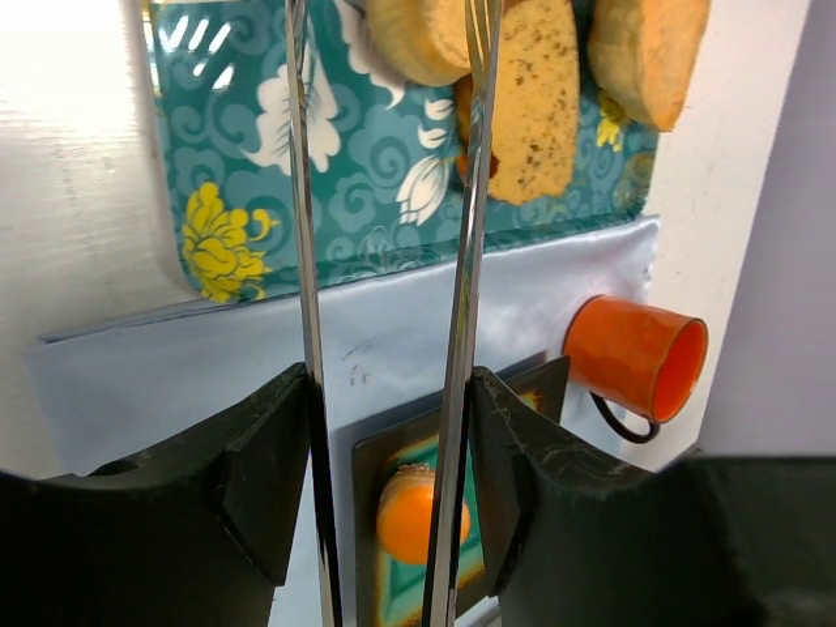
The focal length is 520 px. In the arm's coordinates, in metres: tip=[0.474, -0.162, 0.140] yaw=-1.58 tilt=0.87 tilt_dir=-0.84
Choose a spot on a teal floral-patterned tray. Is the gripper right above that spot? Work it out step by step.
Teal floral-patterned tray: at (384, 137)
Where the gripper would land: (238, 295)
Error right in the image: about 0.086 m
Error up in the image: about 0.065 m
Image right, in the arm's axes = (cos(yaw), sin(yaw)) = (cos(-1.58), sin(-1.58)) = (-0.009, -1.000)
Image up, in the arm's axes = (-sin(yaw), cos(yaw)) = (1.000, -0.009)
Move = error right * image right + error up * image up = 0.086 * (-0.009, -1.000) + 0.065 * (1.000, -0.009) = (0.064, -0.087) m
Goal = tip + move = (0.474, -0.162) + (0.064, -0.087) = (0.538, -0.249) m
Distance to move = sqrt(0.064^2 + (-0.087)^2) = 0.108 m
Lined up (within 0.02 m)? 0.108 >= 0.02, so no
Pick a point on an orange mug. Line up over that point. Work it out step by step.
Orange mug: at (636, 355)
Where the gripper would land: (238, 295)
Error right in the image: about 0.282 m
Error up in the image: about -0.092 m
Image right, in the arm's axes = (cos(yaw), sin(yaw)) = (cos(-1.58), sin(-1.58)) = (-0.009, -1.000)
Image up, in the arm's axes = (-sin(yaw), cos(yaw)) = (1.000, -0.009)
Move = error right * image right + error up * image up = 0.282 * (-0.009, -1.000) + (-0.092) * (1.000, -0.009) = (-0.095, -0.281) m
Goal = tip + move = (0.474, -0.162) + (-0.095, -0.281) = (0.379, -0.443) m
Distance to move = sqrt((-0.095)^2 + (-0.281)^2) = 0.297 m
Lined up already (within 0.02 m)? 0.297 >= 0.02, so no
